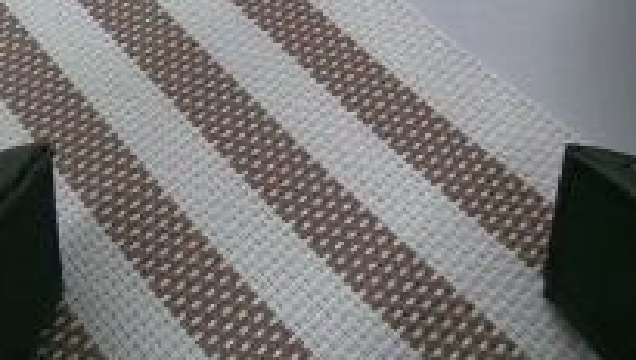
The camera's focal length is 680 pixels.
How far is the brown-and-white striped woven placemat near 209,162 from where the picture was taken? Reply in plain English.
Relative to the camera, the brown-and-white striped woven placemat near 209,162 sits at a depth of 4.4 in.
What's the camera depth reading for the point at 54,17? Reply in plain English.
Measured from the camera, the point at 54,17 is 4.8 in away.
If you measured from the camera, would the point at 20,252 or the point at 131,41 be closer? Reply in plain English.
Of the point at 20,252 and the point at 131,41, the one in front from the camera's view is the point at 20,252.
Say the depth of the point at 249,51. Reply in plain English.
Measured from the camera, the point at 249,51 is 4.8 in away.
